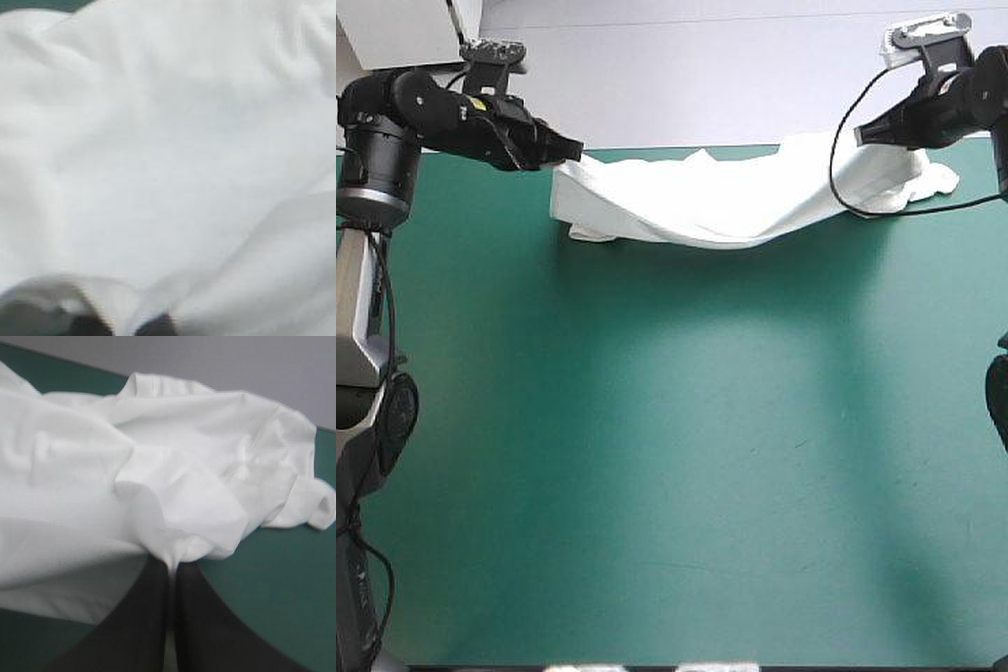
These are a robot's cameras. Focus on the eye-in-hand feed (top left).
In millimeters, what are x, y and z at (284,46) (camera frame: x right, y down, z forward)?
(66, -69, 402)

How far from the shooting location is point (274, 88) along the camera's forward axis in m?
0.393

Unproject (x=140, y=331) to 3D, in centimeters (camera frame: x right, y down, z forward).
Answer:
(-0.4, 2.5, 10.7)

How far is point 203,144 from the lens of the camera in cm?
37.7

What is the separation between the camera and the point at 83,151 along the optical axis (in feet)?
1.164

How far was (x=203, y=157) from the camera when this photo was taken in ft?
1.227

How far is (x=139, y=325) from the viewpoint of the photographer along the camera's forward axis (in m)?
0.109

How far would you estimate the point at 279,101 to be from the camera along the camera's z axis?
15.48 inches

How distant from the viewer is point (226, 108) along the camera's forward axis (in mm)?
384

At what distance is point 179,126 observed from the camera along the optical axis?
376 millimetres

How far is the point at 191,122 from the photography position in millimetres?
378
